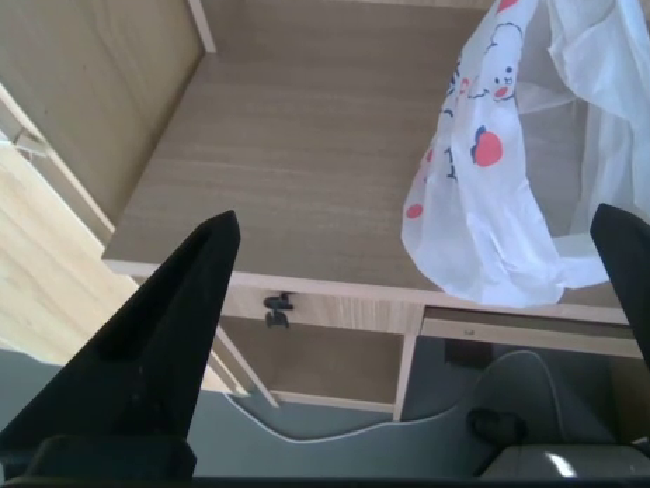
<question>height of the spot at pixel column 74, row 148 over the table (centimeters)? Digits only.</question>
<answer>6.6</answer>
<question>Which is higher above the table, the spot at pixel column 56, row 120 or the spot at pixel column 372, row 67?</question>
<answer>spot at pixel column 56, row 120</answer>
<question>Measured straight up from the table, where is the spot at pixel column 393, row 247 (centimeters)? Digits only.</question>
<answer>0.0</answer>
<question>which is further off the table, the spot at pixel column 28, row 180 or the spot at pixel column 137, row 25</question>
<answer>spot at pixel column 137, row 25</answer>
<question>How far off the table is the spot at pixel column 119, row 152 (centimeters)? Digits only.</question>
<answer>1.7</answer>
